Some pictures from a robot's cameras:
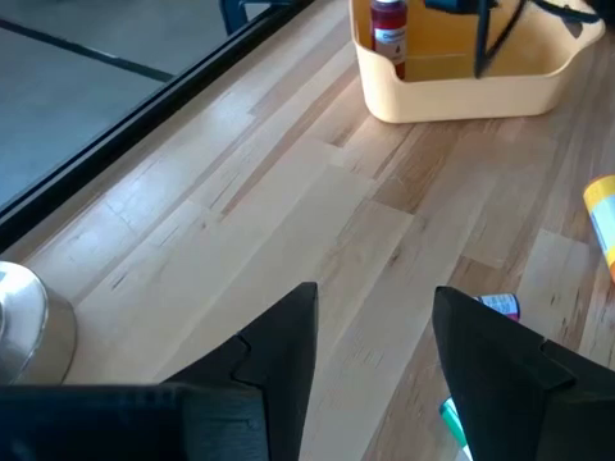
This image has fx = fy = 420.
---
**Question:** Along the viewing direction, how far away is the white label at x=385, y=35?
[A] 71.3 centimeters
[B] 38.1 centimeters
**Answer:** [B]

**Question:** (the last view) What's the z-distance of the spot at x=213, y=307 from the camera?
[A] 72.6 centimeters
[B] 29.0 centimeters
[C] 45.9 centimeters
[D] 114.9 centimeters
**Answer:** [B]

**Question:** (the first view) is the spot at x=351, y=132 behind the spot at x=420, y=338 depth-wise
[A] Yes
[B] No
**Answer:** [A]

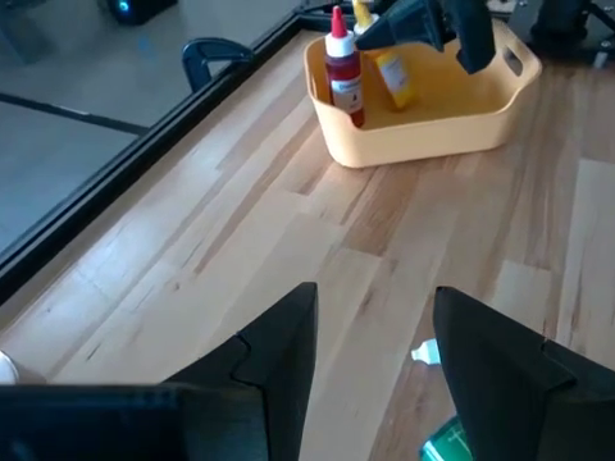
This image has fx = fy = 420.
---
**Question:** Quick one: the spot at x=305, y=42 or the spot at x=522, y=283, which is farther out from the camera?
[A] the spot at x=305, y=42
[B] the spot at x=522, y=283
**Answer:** [A]

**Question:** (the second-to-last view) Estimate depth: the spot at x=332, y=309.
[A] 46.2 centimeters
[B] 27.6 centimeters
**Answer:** [B]

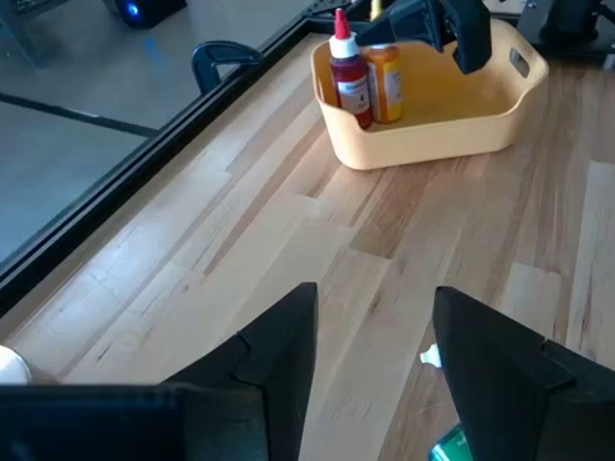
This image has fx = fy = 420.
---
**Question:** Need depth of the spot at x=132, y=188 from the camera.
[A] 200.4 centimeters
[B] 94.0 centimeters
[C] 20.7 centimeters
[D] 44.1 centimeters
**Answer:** [D]

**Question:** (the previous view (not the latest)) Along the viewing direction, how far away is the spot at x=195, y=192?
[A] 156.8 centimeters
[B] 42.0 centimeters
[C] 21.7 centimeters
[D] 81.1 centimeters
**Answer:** [B]

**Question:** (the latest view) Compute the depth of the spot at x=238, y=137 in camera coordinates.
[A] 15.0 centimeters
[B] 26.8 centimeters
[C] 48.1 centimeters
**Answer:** [C]

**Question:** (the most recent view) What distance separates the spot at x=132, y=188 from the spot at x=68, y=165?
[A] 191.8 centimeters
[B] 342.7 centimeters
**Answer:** [A]

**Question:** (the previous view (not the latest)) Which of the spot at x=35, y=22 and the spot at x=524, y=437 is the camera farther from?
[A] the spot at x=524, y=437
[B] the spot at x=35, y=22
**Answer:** [B]

